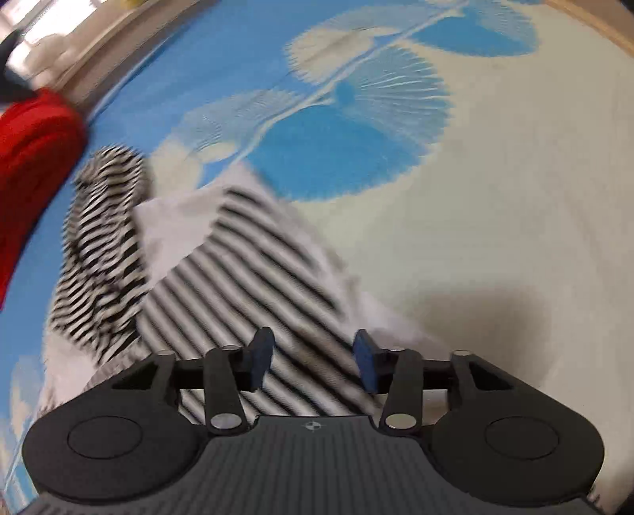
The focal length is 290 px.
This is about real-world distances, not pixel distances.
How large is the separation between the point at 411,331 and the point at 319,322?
0.218ft

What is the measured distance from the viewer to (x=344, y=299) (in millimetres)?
212

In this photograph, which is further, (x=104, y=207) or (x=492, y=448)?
(x=104, y=207)

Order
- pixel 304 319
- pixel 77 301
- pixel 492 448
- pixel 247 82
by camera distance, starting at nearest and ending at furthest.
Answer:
1. pixel 492 448
2. pixel 304 319
3. pixel 77 301
4. pixel 247 82

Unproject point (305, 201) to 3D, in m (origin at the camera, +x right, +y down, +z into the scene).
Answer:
(-0.008, -0.057, 0.251)

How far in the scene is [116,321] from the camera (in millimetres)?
270

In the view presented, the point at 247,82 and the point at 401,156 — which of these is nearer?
the point at 401,156

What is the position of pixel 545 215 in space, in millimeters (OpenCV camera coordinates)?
(187, -42, 184)

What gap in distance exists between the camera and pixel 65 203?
0.432 meters

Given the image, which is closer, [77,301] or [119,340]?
[119,340]

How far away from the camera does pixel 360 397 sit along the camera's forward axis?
18.5cm

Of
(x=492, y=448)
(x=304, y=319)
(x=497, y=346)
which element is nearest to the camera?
(x=492, y=448)

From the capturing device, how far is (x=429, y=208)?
0.708ft

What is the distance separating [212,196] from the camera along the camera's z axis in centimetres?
28.1

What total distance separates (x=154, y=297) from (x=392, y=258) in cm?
22.8

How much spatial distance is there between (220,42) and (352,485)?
26.17 inches

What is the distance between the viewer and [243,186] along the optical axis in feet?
0.893

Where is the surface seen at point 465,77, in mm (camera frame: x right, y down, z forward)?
(171, -214, 252)

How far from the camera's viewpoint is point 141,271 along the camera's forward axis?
28.5 centimetres

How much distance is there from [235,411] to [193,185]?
0.974 ft

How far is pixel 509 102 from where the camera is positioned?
0.741 ft

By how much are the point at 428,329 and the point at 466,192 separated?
0.114 m

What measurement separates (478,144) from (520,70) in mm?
169
